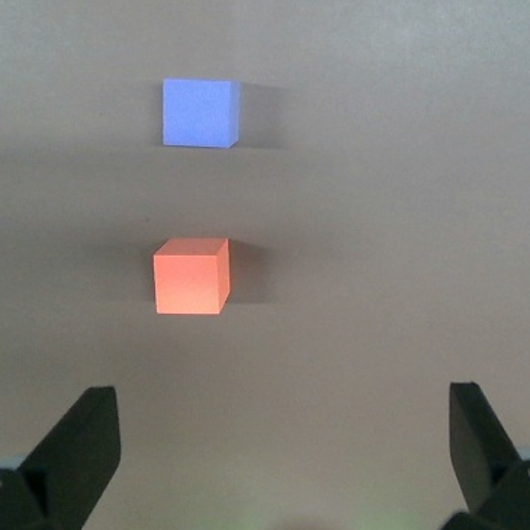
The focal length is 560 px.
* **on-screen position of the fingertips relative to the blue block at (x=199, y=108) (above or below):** Below.
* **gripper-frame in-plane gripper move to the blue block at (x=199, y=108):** Left: 9.5 cm and up: 9.3 cm.
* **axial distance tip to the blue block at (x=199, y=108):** 35.5 cm.
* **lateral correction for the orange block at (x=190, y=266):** Left.
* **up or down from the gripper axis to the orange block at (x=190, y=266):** Down.
